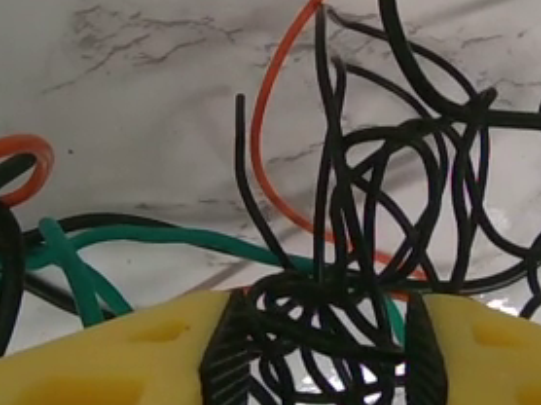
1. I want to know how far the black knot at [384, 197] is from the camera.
0.163 m or so.
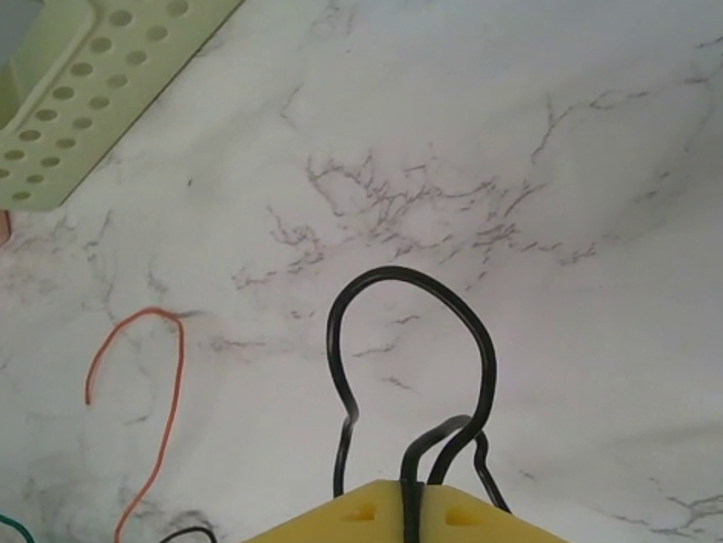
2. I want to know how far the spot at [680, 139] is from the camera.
0.153 m or so.
